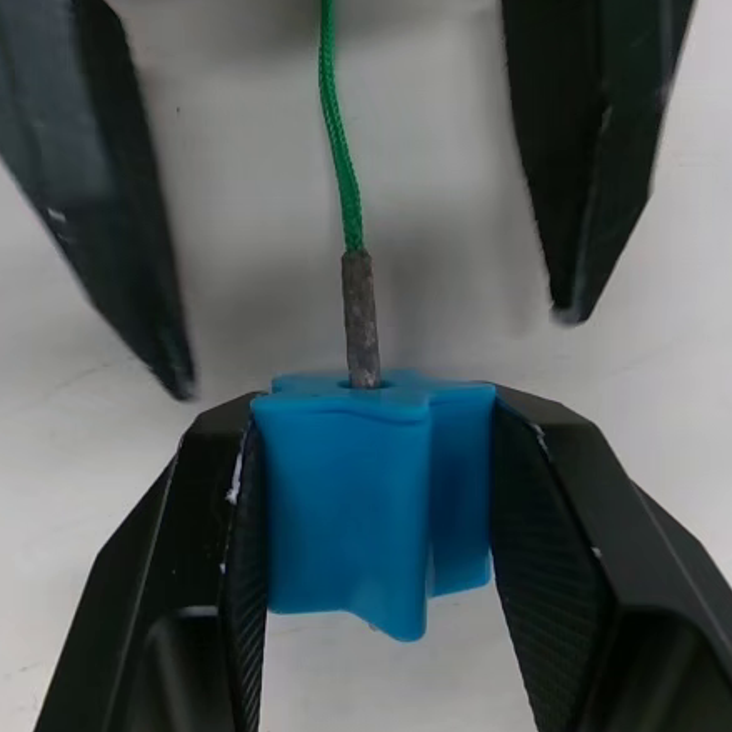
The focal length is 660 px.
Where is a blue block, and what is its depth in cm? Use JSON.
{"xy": [377, 474], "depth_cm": 7.9}
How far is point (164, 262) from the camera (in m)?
0.08
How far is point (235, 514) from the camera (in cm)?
6.6
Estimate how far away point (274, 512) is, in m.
0.08
